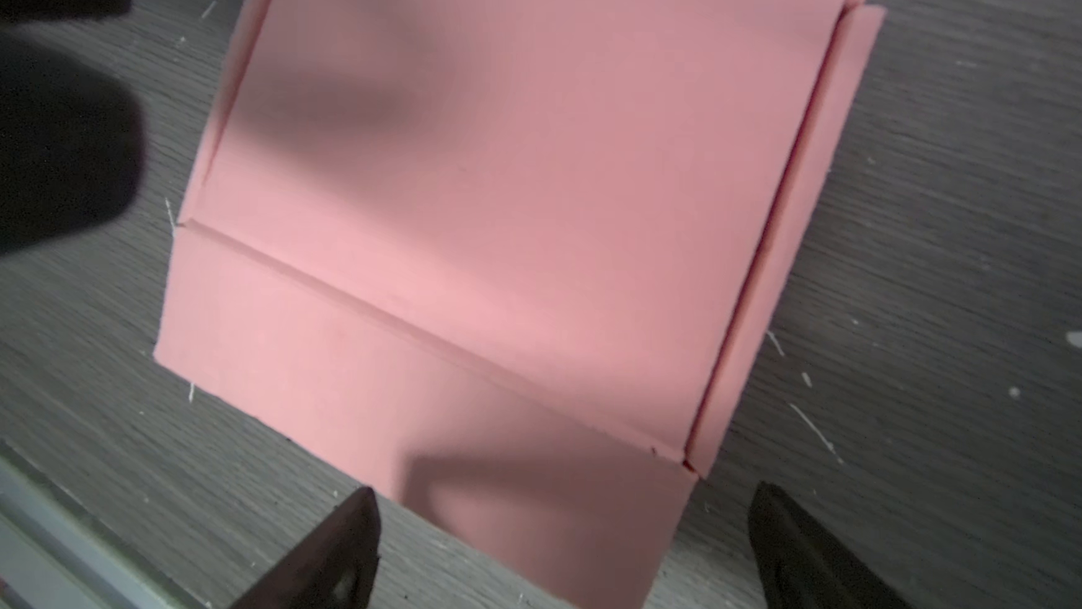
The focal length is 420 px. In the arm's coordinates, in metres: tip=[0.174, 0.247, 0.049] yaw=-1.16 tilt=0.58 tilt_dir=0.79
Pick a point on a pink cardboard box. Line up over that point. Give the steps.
Pink cardboard box: at (531, 111)
Spot straight below the gripper: (576, 506)
Error right in the picture ≈ -0.009 m
Error up in the picture ≈ 0.084 m
Picture right, in the arm's axes = (cos(yaw), sin(yaw)) = (cos(-1.16), sin(-1.16)) = (0.399, -0.917)
Picture up, in the arm's axes = (-sin(yaw), cos(yaw)) = (0.917, 0.399)
Move = error right × picture right + error up × picture up = -0.009 × (0.399, -0.917) + 0.084 × (0.917, 0.399) = (0.073, 0.042) m
New position = tip + move = (0.174, 0.247) + (0.073, 0.042) = (0.247, 0.289) m
Distance to move = √(0.073² + 0.042²) = 0.084 m
Lined up before the move (within 0.02 m)? 0.084 ≥ 0.02, so no
